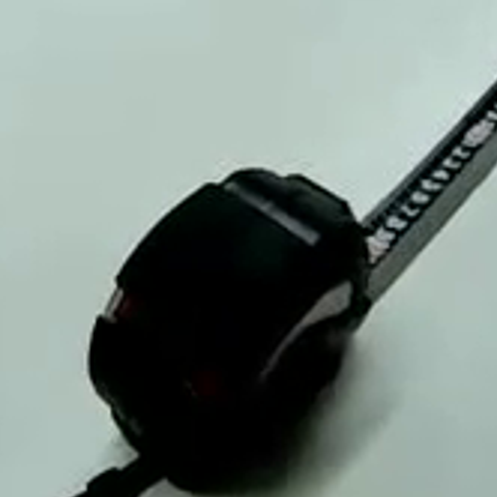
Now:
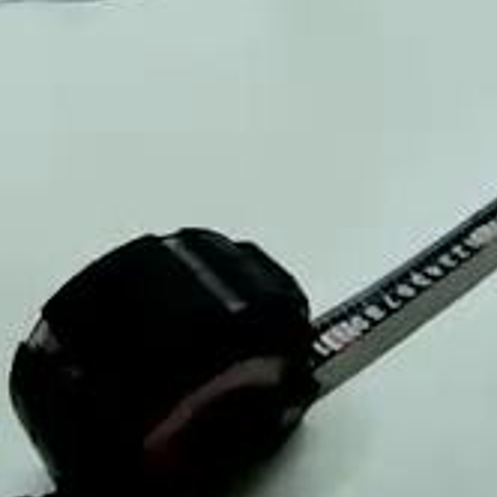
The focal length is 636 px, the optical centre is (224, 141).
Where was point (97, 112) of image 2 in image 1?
[68, 61]
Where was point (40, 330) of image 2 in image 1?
[118, 300]
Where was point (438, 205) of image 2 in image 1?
[424, 109]
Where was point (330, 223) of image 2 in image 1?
[327, 140]
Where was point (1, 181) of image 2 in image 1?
out of view
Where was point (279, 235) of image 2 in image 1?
[281, 158]
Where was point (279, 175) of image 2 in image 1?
[266, 99]
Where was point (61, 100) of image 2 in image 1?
[27, 54]
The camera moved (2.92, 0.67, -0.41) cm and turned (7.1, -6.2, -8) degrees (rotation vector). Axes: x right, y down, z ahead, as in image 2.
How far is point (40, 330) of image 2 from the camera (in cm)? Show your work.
Same point in image 1: (118, 300)
Lens distortion: too large to triangulate
Estimated depth ~ 15.1 cm
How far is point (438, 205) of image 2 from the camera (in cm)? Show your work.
Same point in image 1: (424, 109)
Lens distortion: too large to triangulate
Estimated depth ~ 32.5 cm
